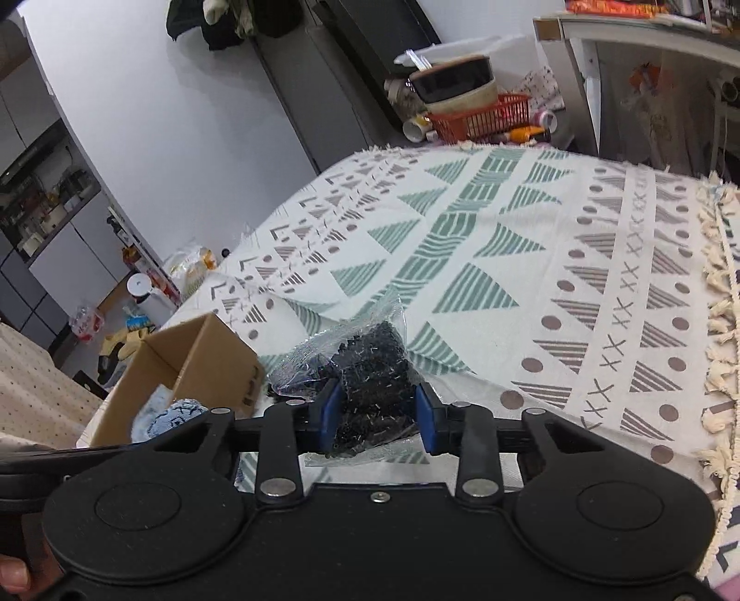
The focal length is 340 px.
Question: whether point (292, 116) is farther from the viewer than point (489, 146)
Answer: Yes.

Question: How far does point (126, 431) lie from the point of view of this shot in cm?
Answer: 30.2 centimeters.

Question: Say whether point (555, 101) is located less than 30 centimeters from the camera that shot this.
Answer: No.

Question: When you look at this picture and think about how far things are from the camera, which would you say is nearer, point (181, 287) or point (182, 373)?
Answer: Point (182, 373).

